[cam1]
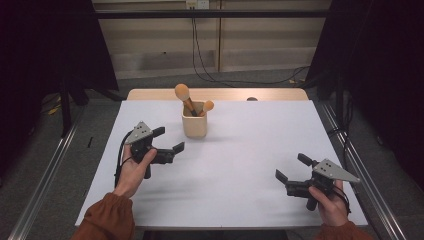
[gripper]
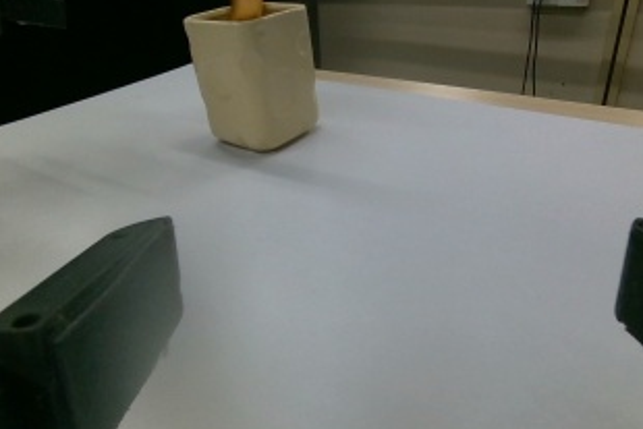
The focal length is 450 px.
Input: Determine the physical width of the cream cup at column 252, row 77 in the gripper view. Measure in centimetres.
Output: 9.5 centimetres
